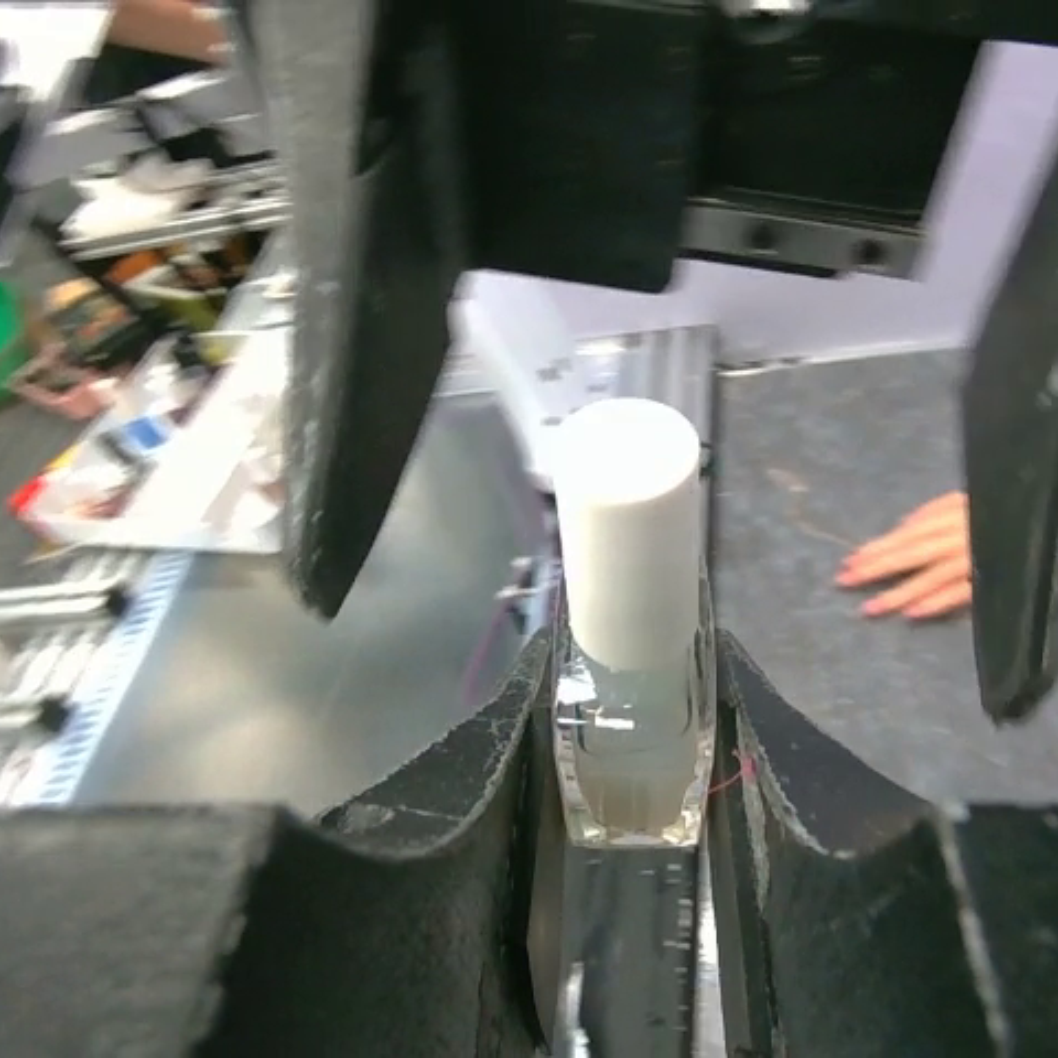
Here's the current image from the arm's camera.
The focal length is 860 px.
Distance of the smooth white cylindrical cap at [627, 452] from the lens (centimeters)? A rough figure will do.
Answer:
~9 cm.
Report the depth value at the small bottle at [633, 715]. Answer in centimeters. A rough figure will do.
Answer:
~11 cm.
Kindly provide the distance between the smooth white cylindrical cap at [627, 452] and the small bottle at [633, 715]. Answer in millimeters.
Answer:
~36 mm.
